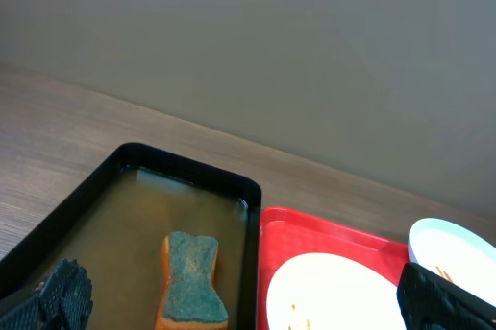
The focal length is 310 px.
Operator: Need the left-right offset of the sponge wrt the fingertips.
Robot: Left by 3.7 cm.
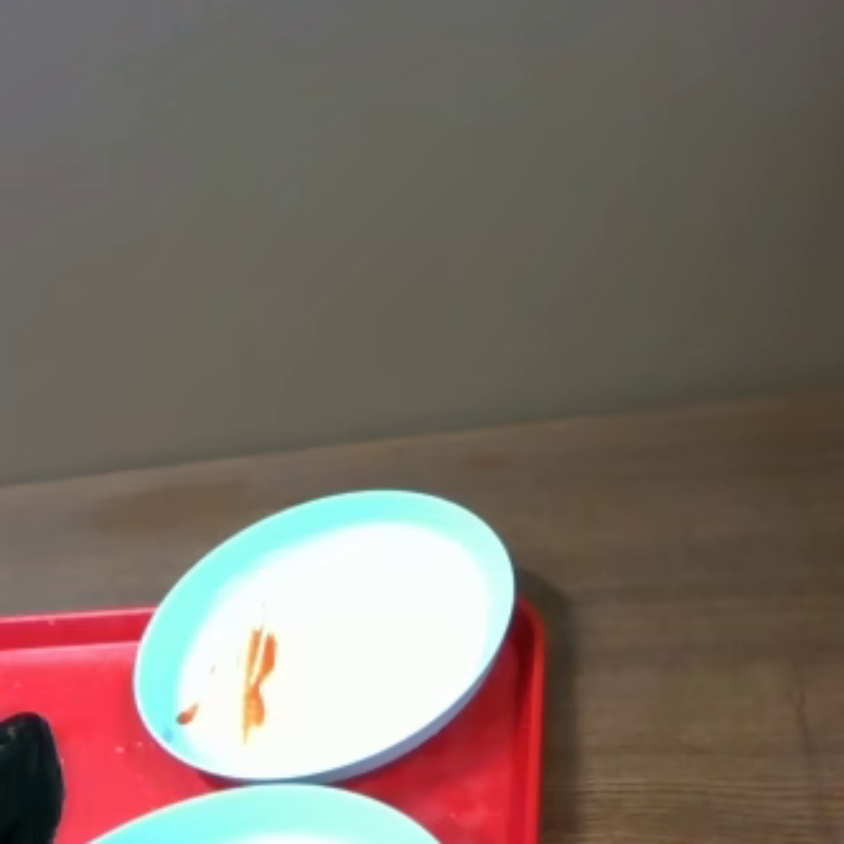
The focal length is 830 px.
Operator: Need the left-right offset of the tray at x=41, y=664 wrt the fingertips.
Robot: Left by 22.8 cm.
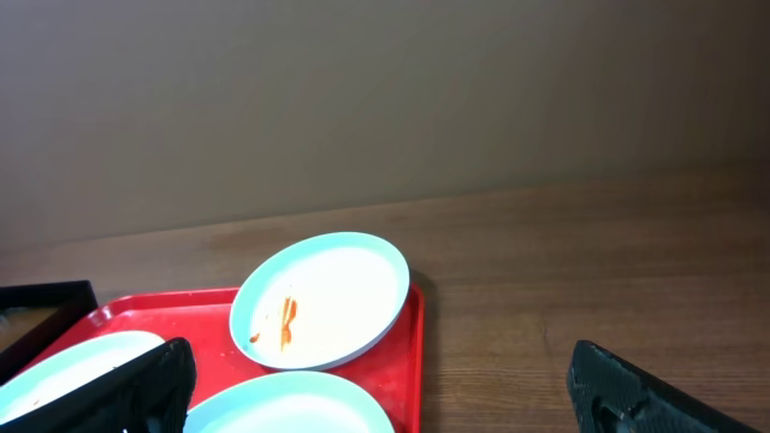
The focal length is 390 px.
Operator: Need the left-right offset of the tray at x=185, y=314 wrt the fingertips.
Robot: Left by 22.8 cm.
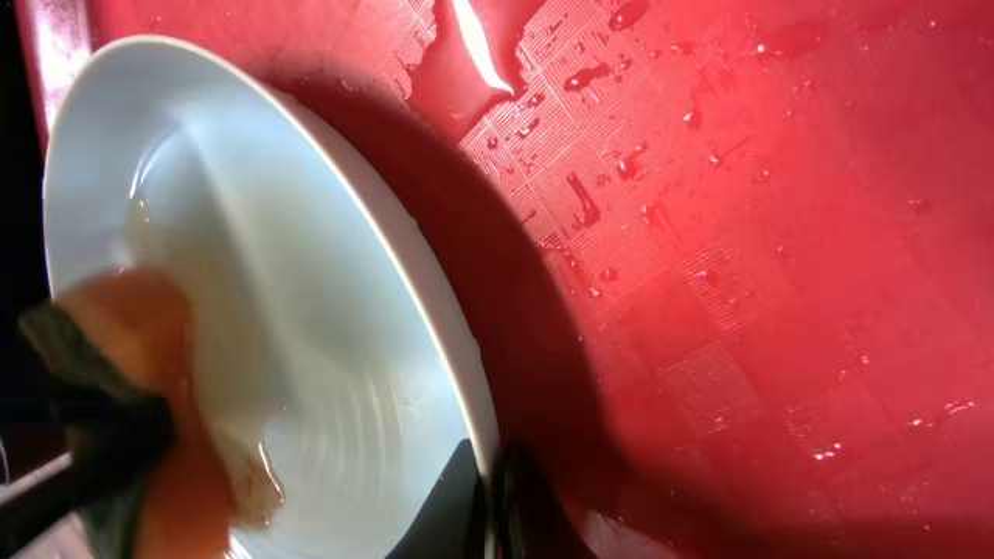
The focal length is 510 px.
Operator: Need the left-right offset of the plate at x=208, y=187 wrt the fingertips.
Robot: Left by 7.5 cm.
